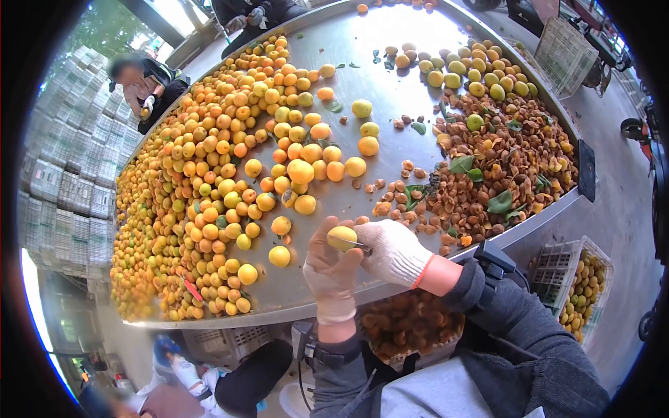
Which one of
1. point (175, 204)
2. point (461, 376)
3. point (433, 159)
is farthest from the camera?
point (175, 204)

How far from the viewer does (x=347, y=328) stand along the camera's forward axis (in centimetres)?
28.9

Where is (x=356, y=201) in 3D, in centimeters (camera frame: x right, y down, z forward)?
(2.6, -2.0, 46.0)

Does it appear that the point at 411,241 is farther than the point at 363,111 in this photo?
No

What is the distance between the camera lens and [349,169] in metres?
0.437

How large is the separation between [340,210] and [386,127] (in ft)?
0.745

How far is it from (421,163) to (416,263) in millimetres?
267

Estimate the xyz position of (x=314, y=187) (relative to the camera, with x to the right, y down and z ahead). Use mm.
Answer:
(-72, -57, 508)

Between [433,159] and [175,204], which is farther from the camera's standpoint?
[175,204]

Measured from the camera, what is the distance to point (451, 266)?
0.849ft

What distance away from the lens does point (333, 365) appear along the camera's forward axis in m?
0.264

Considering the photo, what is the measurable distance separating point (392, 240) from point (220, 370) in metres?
0.956

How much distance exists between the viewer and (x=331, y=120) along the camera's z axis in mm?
521

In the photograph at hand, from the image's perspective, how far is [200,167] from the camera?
21.36 inches

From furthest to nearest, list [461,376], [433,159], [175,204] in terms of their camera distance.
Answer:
1. [175,204]
2. [433,159]
3. [461,376]

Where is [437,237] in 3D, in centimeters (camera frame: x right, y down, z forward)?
(18.7, 5.3, 40.2)

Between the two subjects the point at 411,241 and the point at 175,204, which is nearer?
the point at 411,241

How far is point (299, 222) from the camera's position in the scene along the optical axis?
1.628 feet

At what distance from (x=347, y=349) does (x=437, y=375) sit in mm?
153

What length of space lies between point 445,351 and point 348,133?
2.111 feet

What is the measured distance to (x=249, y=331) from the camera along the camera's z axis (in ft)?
2.543

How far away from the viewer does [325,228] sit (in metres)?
0.282

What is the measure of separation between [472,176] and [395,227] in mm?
232
